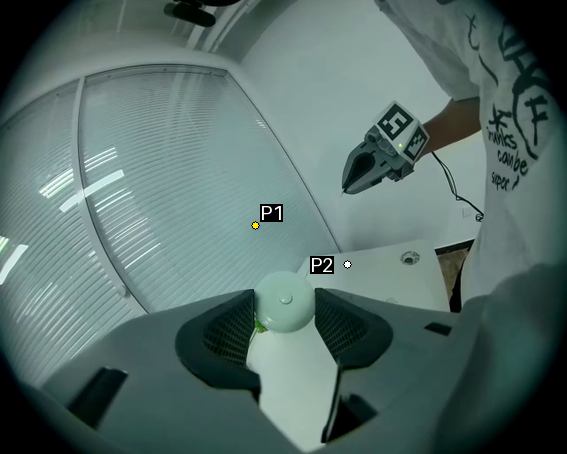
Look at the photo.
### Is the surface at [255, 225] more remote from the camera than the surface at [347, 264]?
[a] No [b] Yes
b

